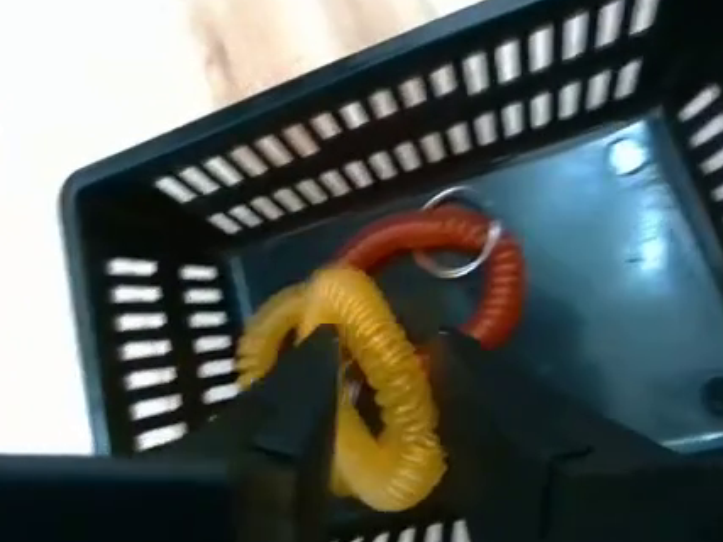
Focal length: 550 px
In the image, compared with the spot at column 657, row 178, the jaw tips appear lower.
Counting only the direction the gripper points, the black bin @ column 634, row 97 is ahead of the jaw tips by 44mm.
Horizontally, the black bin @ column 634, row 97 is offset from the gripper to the right.
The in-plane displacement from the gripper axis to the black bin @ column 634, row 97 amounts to 64mm to the right and 44mm up.
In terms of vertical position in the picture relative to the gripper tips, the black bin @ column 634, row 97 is further up.
